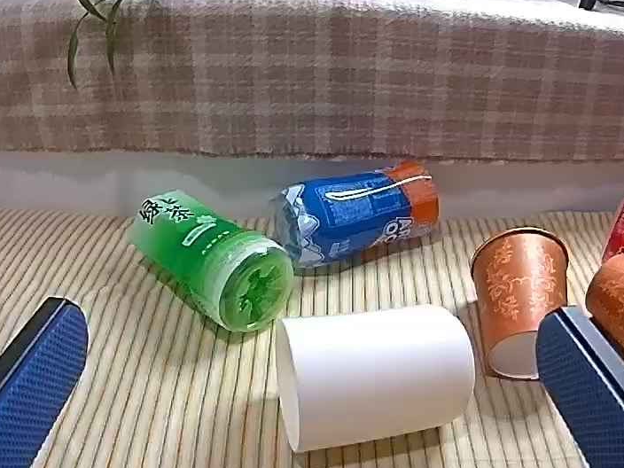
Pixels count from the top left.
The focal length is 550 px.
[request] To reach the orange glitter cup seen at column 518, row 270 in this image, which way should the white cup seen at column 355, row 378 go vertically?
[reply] Up
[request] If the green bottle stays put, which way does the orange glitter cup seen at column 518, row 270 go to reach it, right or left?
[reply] Left
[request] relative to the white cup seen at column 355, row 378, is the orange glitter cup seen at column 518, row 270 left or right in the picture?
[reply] Right
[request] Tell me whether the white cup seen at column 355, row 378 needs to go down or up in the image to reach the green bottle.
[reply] Up
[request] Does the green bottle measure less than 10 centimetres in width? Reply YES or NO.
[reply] YES
